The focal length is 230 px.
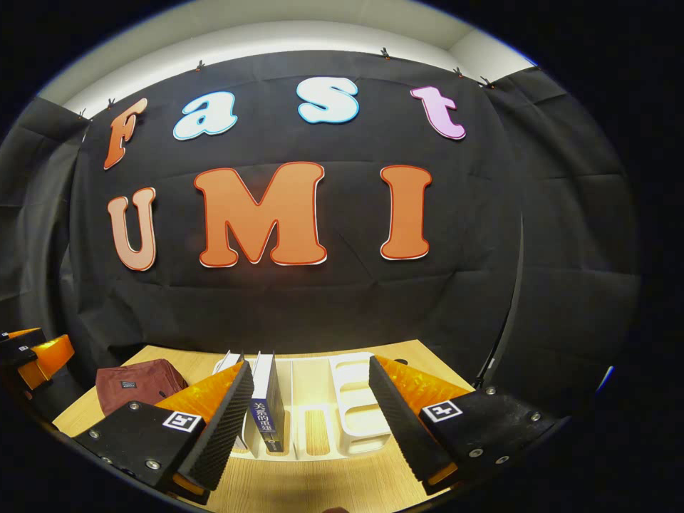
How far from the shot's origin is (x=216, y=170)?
0.490m

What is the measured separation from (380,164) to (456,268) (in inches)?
17.82

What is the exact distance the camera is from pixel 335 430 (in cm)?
37.1

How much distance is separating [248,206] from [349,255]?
12.03 inches

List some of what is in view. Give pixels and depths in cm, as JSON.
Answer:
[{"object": "bookshelf", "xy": [352, 413], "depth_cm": 30.6}]

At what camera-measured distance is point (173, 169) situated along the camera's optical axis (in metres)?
0.460

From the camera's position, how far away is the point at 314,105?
0.521 metres

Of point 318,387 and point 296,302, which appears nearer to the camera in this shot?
point 318,387

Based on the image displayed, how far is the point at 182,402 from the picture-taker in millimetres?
68

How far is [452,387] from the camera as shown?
0.091m

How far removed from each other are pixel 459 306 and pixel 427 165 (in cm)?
54.9

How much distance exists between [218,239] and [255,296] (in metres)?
0.211

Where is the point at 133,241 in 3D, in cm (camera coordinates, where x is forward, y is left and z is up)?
(47.8, 62.3, 5.8)

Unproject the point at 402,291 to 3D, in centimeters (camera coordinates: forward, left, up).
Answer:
(69.4, -19.2, -12.0)

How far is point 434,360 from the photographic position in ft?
2.149

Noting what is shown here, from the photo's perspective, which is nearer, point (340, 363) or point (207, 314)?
point (340, 363)

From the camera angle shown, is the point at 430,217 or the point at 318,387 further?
the point at 430,217

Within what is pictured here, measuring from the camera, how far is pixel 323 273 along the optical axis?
24.53 inches
